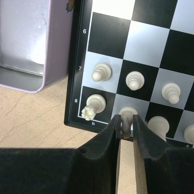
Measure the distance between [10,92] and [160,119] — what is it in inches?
6.40

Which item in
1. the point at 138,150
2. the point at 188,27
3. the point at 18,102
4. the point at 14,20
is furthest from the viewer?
the point at 18,102

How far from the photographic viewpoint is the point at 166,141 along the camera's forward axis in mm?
161

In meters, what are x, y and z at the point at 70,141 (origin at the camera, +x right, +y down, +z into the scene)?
(-0.030, 0.051, 0.211)

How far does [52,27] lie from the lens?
12.7 cm

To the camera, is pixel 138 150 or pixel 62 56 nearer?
pixel 138 150

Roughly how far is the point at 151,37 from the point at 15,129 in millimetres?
186

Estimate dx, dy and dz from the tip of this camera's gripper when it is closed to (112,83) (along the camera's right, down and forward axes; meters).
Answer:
(-0.011, -0.030, 0.010)

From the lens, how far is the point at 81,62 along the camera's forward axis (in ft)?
0.52

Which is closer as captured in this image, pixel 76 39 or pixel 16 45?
pixel 76 39

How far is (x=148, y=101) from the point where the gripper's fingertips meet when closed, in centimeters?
2.6

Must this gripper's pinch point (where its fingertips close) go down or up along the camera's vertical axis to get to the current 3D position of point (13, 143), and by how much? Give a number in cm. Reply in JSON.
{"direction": "down", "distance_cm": 4.0}

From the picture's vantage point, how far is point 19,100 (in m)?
0.21

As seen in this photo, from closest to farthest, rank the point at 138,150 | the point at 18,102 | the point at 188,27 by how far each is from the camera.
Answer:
the point at 138,150 → the point at 188,27 → the point at 18,102

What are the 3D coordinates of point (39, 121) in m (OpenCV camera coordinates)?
(-0.064, 0.028, 0.213)

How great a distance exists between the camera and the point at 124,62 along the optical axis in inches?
5.86

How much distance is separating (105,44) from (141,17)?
0.118 feet

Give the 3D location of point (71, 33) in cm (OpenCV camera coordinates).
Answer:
(-2.1, -5.4, 15.7)

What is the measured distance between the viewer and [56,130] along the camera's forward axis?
0.21 metres

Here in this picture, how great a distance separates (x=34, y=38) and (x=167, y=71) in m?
0.13

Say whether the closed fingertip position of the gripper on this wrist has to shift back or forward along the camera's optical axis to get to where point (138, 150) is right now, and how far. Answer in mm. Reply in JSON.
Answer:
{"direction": "back", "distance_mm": 74}

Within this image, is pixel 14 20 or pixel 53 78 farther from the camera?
pixel 14 20

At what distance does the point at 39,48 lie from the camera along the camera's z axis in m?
0.18

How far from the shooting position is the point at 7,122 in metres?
0.23

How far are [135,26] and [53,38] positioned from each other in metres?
0.06

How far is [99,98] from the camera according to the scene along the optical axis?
6.30 inches

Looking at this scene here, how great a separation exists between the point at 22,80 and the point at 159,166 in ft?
0.48
